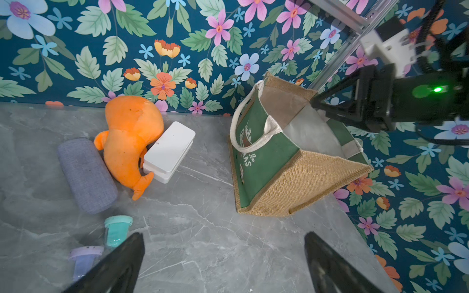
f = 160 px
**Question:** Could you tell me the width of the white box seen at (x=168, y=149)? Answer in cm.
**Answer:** 7.2 cm

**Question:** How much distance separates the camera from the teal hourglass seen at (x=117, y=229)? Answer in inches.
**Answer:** 11.2 in

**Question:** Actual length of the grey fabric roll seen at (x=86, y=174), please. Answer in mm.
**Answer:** 155 mm

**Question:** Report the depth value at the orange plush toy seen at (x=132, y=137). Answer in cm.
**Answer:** 34.9 cm

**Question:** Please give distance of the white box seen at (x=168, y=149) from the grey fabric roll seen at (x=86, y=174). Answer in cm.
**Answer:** 15.3 cm

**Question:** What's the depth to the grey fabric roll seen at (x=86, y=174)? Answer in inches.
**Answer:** 11.8 in

